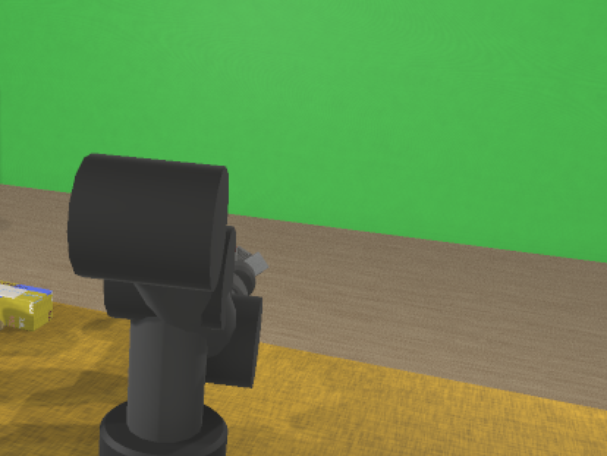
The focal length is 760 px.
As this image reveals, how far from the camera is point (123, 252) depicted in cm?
46.5

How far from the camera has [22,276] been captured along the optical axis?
2784 millimetres

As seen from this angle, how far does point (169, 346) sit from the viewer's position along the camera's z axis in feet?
1.910

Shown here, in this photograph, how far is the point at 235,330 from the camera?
64.1 cm

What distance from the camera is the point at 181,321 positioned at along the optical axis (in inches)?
22.30

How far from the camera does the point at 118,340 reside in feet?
2.854

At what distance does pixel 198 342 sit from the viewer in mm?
596

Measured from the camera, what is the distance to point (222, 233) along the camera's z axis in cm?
51.7

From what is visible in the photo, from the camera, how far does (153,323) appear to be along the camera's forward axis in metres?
0.578
